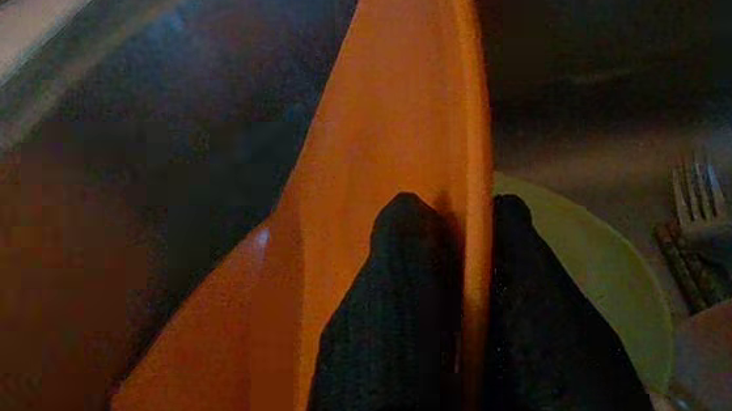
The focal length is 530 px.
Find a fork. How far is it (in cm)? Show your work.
Location: (709, 229)
Edge pixels: (684, 238), (731, 219)
Apparent size = √((731 - 684)² + (238 - 219)²) = 51 px
True size ≈ 2.6 cm
Distance = focal length × true size / apparent size = 530 × 2.6 / 51 = 27.0 cm
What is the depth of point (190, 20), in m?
0.268
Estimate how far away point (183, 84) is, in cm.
27.3
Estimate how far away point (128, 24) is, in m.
0.261
